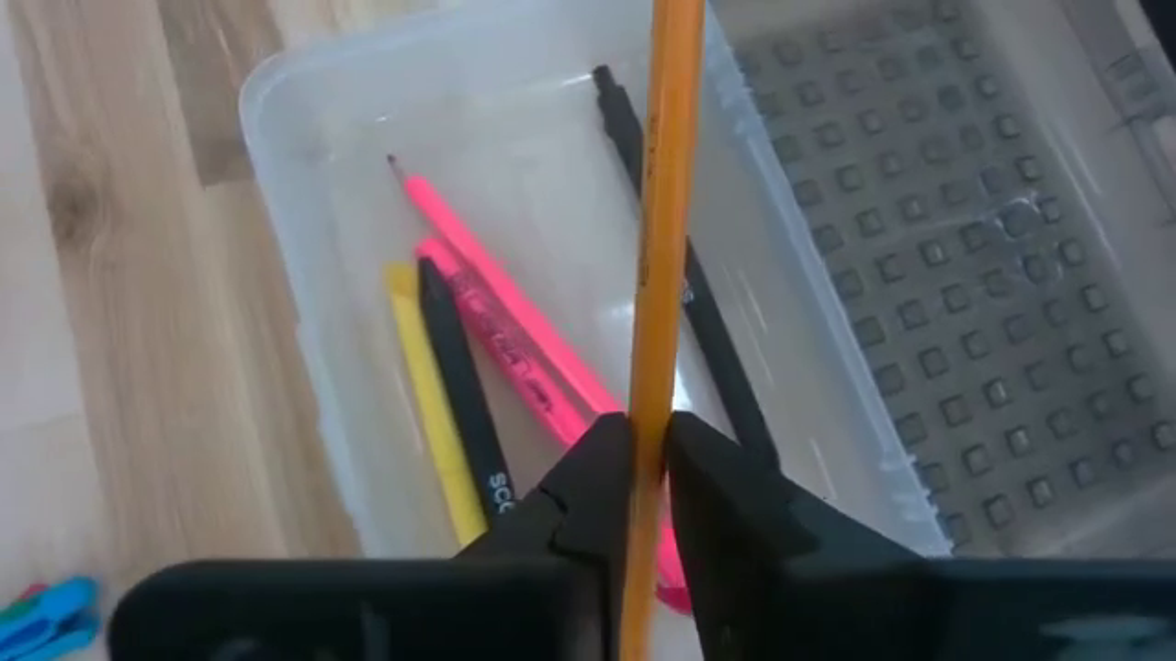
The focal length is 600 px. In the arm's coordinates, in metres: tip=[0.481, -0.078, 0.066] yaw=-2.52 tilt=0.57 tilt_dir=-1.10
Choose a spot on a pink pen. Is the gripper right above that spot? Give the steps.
Pink pen: at (497, 331)
Going straight down, the gripper lands at: (598, 443)
Error right in the image ≈ -0.031 m
Error up in the image ≈ 0.032 m
Image right, in the arm's axes = (cos(yaw), sin(yaw)) = (cos(-2.52), sin(-2.52)) = (-0.813, -0.582)
Image up, in the arm's axes = (-sin(yaw), cos(yaw)) = (0.582, -0.813)
Move = error right × image right + error up × image up = -0.031 × (-0.813, -0.582) + 0.032 × (0.582, -0.813) = (0.044, -0.008) m
Goal = tip + move = (0.481, -0.078) + (0.044, -0.008) = (0.525, -0.086) m
Length of the move = √(0.044² + (-0.008)²) = 0.045 m
Lined up (within 0.02 m)? 0.045 ≥ 0.02, so no
